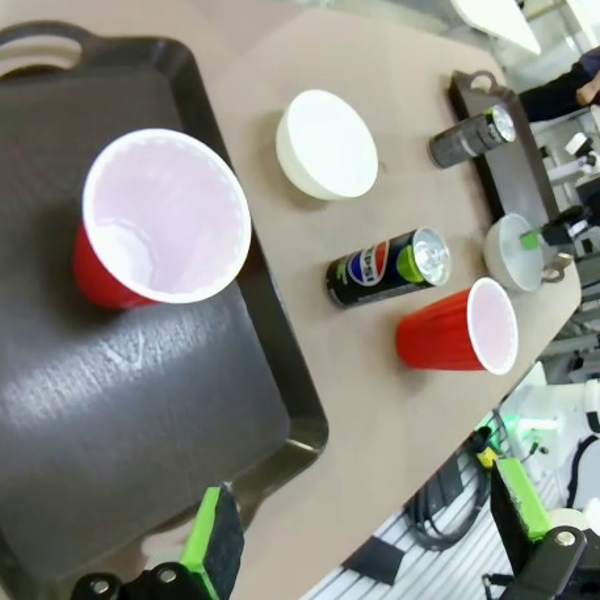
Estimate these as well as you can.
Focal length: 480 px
Q: What is the distance between the camera and the dark can @ (407, 263) in centimeters?
A: About 39 centimeters
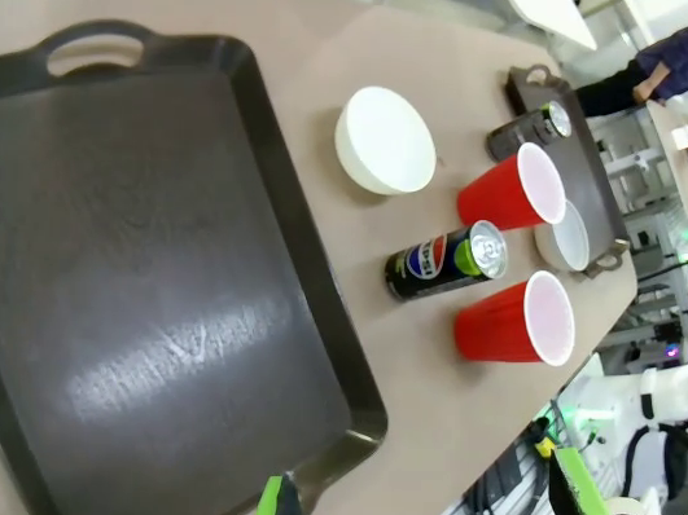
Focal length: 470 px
Q: What is the distance between the camera and the dark can @ (463, 258) in centimeters?
A: About 40 centimeters
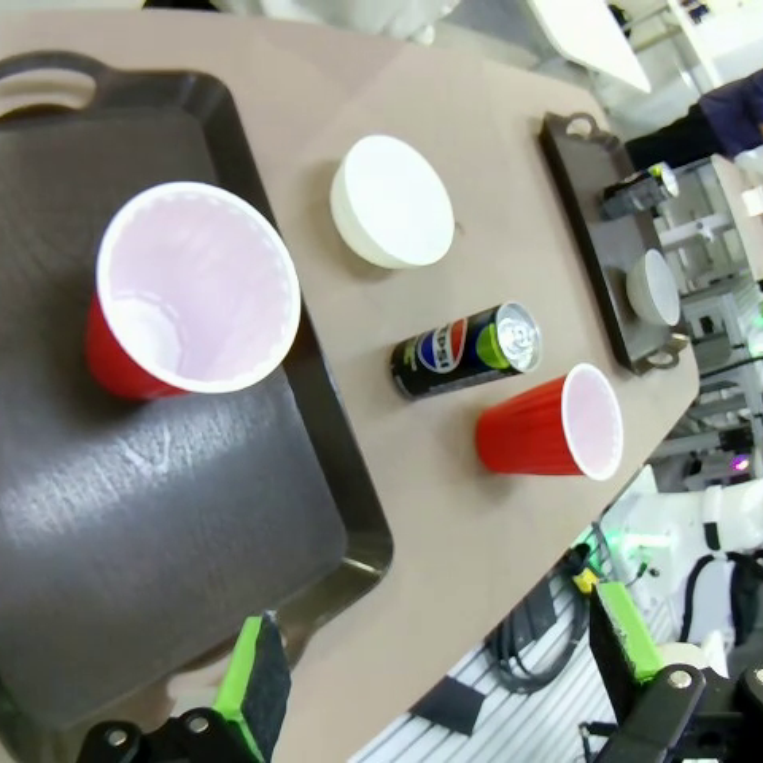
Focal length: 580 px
Q: What is the distance between the camera and the white bowl @ (393, 213) in centimeters?
A: About 47 centimeters
